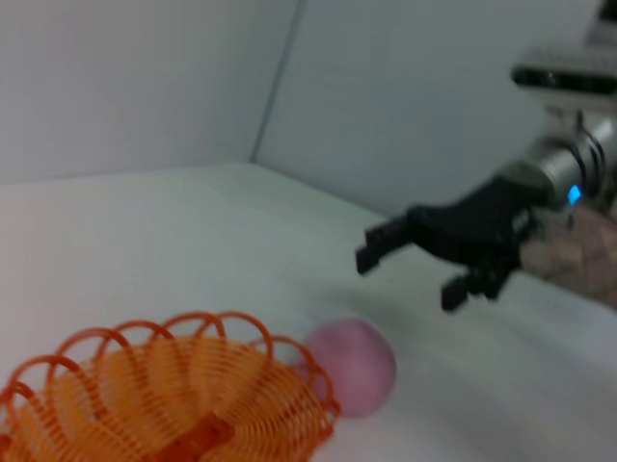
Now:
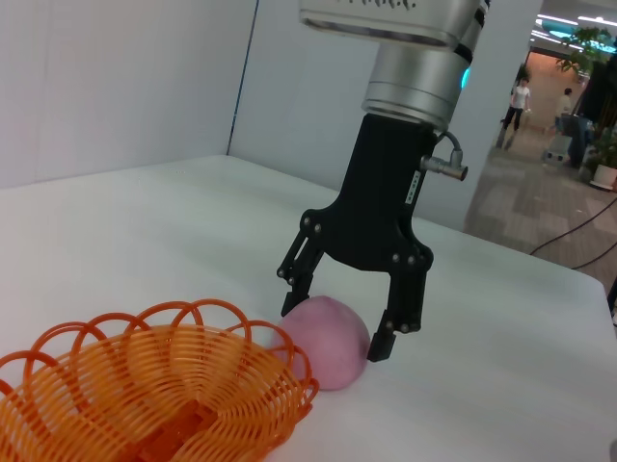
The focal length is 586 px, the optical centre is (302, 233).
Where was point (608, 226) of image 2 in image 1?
out of view
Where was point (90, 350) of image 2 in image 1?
[112, 357]
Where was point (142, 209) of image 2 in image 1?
[165, 212]
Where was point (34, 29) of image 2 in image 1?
[71, 25]
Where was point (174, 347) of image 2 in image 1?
[195, 359]
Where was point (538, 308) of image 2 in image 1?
[562, 341]
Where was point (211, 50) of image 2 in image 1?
[243, 56]
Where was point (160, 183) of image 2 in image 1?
[183, 187]
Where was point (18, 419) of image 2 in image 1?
[38, 424]
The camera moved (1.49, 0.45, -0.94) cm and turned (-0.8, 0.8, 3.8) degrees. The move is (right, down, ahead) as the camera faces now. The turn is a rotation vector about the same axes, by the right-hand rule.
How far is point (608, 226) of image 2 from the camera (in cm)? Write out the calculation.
Match in image 1: out of view, so can't triangulate
Depth: about 317.2 cm
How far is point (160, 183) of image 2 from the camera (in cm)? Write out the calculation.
Match in image 1: (183, 187)
Lens distortion: small
With the camera's turn undone = (183, 187) rotated by (0.8, -0.8, -3.8) degrees = (171, 187)
Parallax in x = 171 - 160 = 11 px
Pixels from centre = 171 - 302 = -131 px
Depth = (focal length * move right - pixels from centre * move ahead) / parallax = (586 * 1.49 - (-131) * (-0.94)) / 11 = (873.14 - 123.14) / 11 = 750 / 11 = 68.2 cm
